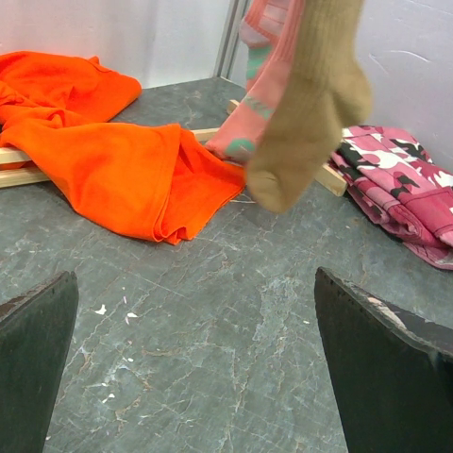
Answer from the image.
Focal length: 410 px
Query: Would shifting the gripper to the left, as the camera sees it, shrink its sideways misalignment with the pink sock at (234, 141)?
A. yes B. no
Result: B
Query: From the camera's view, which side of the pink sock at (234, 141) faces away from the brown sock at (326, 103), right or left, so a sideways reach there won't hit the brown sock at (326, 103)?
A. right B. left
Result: B
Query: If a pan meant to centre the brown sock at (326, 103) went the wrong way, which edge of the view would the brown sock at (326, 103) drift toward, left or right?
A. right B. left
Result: A
